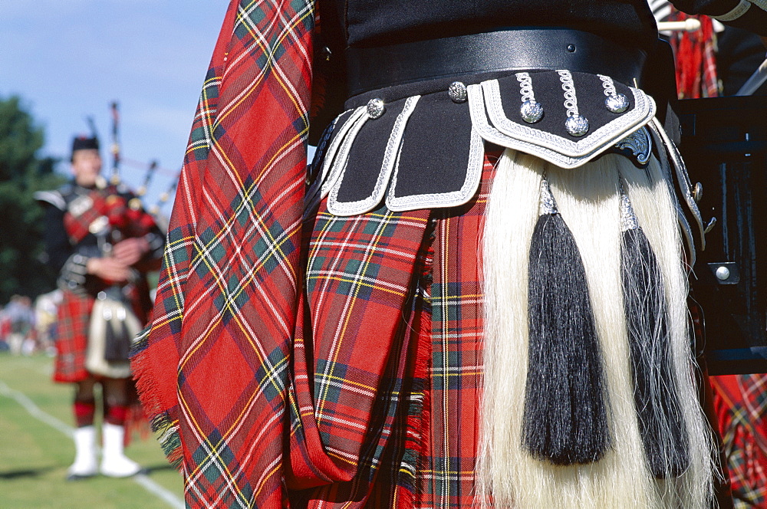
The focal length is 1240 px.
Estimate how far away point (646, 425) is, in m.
1.264
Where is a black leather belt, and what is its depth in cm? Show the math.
Location: (491, 58)
Opposite edges: (348, 65), (643, 51)
Span in pixels = √((643 - 348)² + (65 - 51)²) = 295 px
Actual span ≈ 32.9 cm
Depth = focal length · actual span / span in pixels = 1240 · 32.9 / 295 = 138.3 cm
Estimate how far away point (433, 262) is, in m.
1.322
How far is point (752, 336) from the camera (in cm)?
150.5
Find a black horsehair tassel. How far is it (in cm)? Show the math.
Location: (650, 351)
Opposite edges: (625, 195), (669, 475)
Span in pixels = √((669 - 625)² + (475 - 195)²) = 283 px
Actual span ≈ 29.2 cm
Depth = focal length · actual span / span in pixels = 1240 · 29.2 / 283 = 127.9 cm
